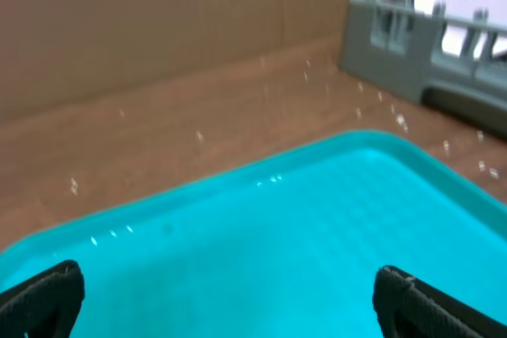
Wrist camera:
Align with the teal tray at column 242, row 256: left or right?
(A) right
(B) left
(A)

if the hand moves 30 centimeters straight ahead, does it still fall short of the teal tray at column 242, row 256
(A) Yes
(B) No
(B)

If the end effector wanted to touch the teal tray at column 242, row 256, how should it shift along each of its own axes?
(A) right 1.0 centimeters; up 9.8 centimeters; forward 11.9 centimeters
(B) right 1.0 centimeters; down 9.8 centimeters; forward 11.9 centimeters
(B)

